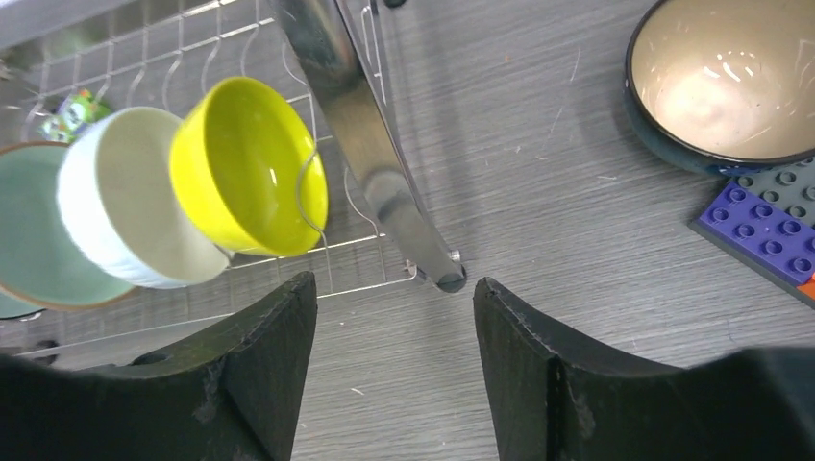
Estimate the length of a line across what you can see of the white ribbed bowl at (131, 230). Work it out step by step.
Physical size ≈ 10.2 cm
Edges: (104, 119), (161, 288)
Size in the image = √((161 - 104)² + (288 - 119)²) = 178 px
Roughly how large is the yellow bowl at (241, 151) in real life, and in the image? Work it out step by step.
Physical size ≈ 10.4 cm
Edges: (238, 77), (247, 252)
Size in the image = √((247 - 238)² + (252 - 77)²) = 175 px
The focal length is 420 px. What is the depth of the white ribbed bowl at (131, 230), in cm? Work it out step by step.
Depth = focal length · physical size / size in the image = 420 · 10.2 / 178 = 24.1 cm
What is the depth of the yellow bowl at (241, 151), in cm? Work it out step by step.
Depth = focal length · physical size / size in the image = 420 · 10.4 / 175 = 25.0 cm
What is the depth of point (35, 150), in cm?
27.2
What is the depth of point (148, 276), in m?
0.239
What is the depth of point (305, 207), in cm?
29.7
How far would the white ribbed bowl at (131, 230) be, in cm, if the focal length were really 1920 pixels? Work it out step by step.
Depth = focal length · physical size / size in the image = 1920 · 10.2 / 178 = 110.0 cm
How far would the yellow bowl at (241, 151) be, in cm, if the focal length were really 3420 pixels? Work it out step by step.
Depth = focal length · physical size / size in the image = 3420 · 10.4 / 175 = 203.2 cm
